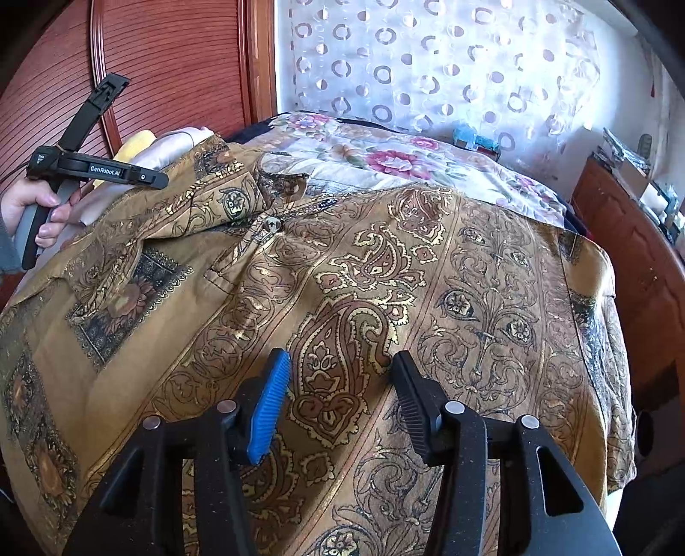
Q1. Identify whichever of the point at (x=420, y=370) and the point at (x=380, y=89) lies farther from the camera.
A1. The point at (x=380, y=89)

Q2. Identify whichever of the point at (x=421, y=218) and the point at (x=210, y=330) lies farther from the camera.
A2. The point at (x=421, y=218)

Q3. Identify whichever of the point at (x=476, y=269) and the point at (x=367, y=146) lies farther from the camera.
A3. The point at (x=367, y=146)

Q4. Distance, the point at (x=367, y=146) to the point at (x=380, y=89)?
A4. ~1029 mm

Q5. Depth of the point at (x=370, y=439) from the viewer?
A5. ~108 mm

